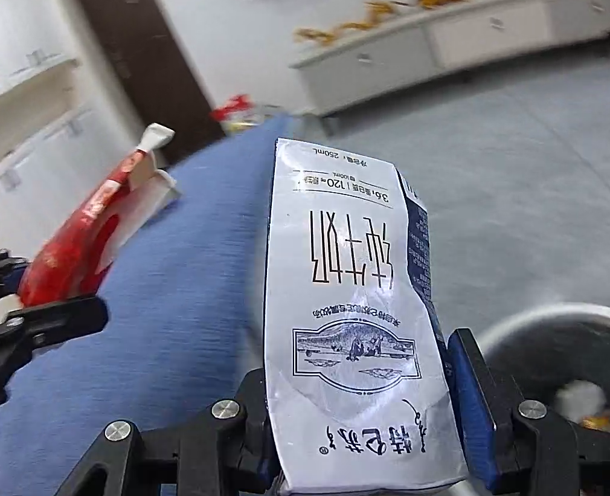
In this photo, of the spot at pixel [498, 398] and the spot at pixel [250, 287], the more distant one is the spot at pixel [250, 287].
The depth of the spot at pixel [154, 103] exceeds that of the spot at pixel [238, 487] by 2623 mm.
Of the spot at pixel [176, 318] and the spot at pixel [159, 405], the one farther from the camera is the spot at pixel [176, 318].
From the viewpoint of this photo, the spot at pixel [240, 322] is 217 mm away.
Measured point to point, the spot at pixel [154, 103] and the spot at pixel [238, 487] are 3140 mm apart.
